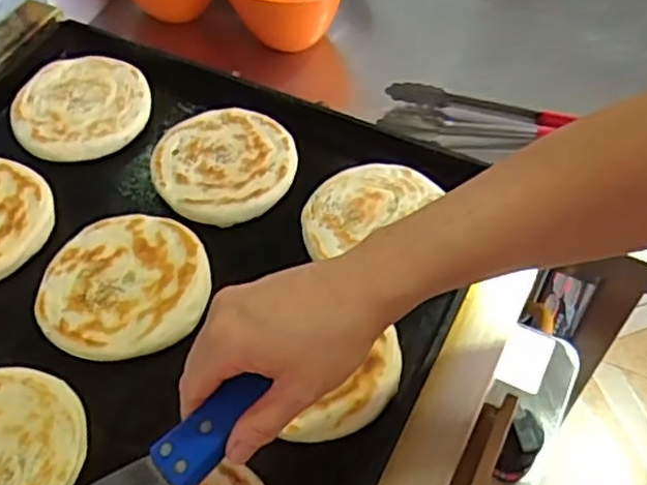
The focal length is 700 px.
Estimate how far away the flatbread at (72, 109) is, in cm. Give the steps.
Opposite edges: (10, 108), (152, 108)
True size: about 13.4 cm
Size in the image = 152 - 10 = 142 px
Distance = focal length * true size / size in the image = 700 * 13.4 / 142 = 66.1 cm
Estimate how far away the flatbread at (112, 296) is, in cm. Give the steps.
Opposite edges: (37, 290), (212, 290)
True size: about 13.8 cm
Size in the image = 212 - 37 = 175 px
Distance = focal length * true size / size in the image = 700 * 13.8 / 175 = 55.2 cm
